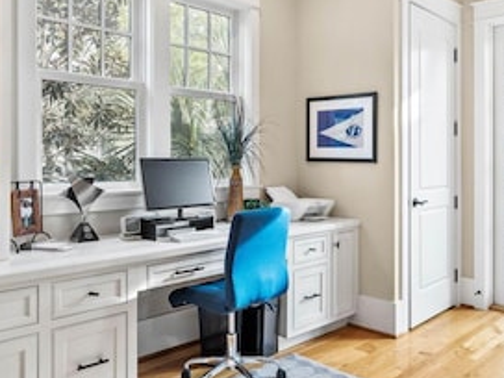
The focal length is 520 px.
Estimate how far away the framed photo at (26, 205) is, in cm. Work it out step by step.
Endpoints: (25, 181), (27, 236)
True size ≈ 27.2 cm
Apparent size = √((27 − 25)² + (236 − 181)²) = 55 px
Depth = focal length × true size / apparent size = 520 × 27.2 / 55 = 257.2 cm
